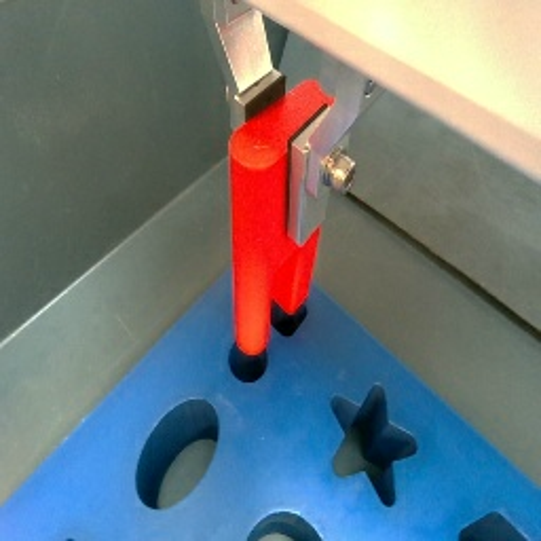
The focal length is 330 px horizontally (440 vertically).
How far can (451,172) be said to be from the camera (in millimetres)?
282

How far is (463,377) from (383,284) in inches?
3.11

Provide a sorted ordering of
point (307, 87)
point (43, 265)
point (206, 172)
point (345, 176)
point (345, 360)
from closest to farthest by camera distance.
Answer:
point (345, 176) → point (307, 87) → point (345, 360) → point (43, 265) → point (206, 172)

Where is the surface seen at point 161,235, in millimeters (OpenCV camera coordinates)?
(-93, -24, 298)

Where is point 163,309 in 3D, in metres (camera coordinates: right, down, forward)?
(-0.080, 0.023, 0.261)

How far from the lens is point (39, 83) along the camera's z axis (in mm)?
215

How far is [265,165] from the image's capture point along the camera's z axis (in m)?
0.114

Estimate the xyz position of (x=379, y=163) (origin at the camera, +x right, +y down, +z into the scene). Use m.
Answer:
(0.109, -0.076, 0.312)

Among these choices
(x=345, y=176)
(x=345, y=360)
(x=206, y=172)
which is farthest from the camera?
(x=206, y=172)

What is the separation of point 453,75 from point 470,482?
0.161 meters

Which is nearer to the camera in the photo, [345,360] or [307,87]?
[307,87]

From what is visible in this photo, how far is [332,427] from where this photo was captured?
0.173 m

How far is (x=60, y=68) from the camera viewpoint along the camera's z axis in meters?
0.221

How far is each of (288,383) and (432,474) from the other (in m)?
0.079

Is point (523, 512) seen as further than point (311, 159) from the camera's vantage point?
Yes

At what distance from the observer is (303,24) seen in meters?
0.080

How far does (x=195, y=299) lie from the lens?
267mm

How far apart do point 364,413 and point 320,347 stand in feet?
0.141

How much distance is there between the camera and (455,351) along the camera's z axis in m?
0.254

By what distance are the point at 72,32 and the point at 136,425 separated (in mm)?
198

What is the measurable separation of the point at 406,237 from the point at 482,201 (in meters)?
0.063

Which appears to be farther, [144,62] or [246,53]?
[144,62]

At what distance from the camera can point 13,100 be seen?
20.9cm
